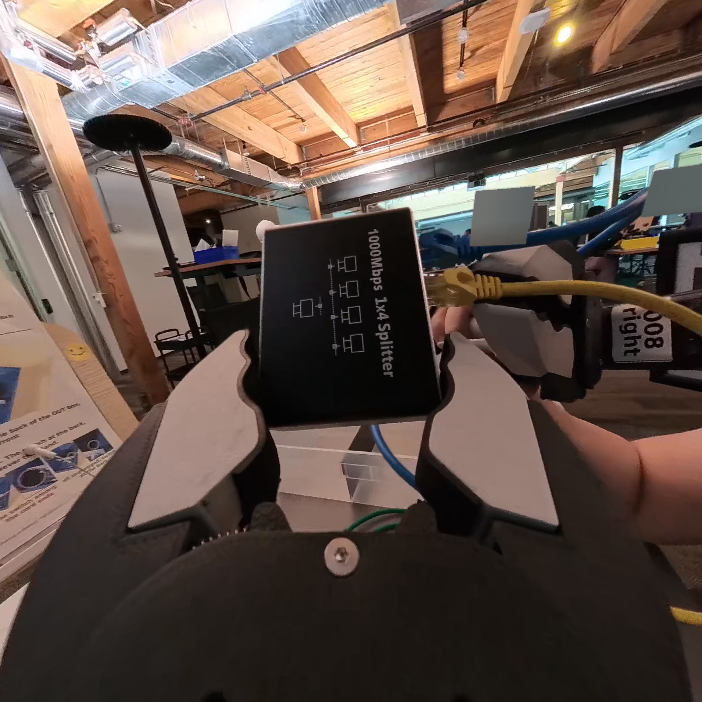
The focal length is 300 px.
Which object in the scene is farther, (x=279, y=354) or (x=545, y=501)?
(x=279, y=354)

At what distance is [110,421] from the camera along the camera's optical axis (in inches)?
14.87

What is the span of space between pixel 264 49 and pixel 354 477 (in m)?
2.960

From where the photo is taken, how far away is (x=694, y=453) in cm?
28.4

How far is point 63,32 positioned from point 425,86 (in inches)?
174.51

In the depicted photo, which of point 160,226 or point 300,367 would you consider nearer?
point 300,367

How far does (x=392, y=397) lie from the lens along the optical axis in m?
0.099

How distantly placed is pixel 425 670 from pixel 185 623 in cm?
3.4

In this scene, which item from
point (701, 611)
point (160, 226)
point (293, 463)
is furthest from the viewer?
point (160, 226)

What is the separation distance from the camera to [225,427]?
0.259ft

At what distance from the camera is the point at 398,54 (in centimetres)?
375.7

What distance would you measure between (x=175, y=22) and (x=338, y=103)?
3292 mm

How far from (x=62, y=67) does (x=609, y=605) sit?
3501mm

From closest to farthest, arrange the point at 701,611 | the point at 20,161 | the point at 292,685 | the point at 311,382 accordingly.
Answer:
the point at 292,685 < the point at 311,382 < the point at 701,611 < the point at 20,161

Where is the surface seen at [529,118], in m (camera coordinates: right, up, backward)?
(2.836, 3.705, -4.725)

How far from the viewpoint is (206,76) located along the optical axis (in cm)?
230.9

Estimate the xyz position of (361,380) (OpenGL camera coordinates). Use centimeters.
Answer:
(0.3, -1.0, -10.2)

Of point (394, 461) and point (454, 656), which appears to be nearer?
point (454, 656)

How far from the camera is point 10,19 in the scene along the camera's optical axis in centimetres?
185.5

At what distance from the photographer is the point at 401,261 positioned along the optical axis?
110 millimetres

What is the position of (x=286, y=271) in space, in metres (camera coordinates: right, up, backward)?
(-0.025, 0.031, -0.116)

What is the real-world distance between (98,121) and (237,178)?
3.841 meters

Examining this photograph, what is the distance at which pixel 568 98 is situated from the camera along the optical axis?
15.107 ft
